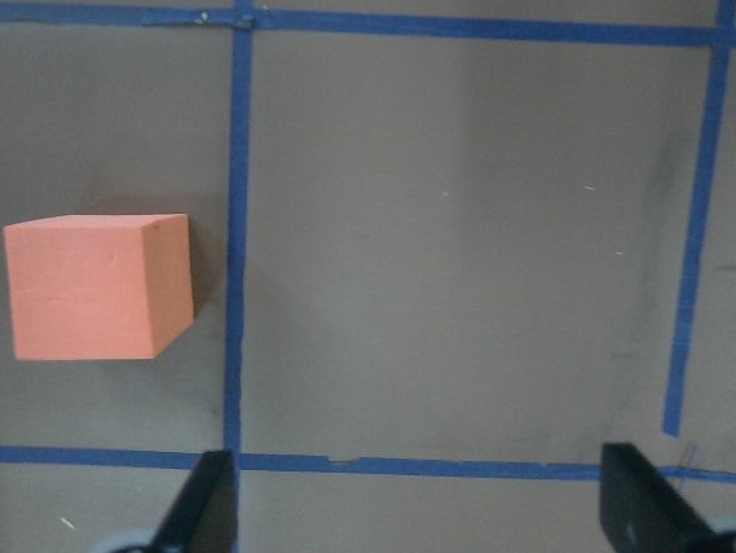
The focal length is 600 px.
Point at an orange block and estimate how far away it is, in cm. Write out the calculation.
Location: (100, 284)
Edges: (9, 288), (190, 285)
Size in the image = √((190 - 9)² + (288 - 285)²) = 181 px
True size ≈ 8.2 cm
Distance = focal length · true size / size in the image = 600 · 8.2 / 181 = 27.2 cm
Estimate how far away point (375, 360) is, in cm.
32.8
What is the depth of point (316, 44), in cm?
30.4
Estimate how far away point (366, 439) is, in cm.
33.5
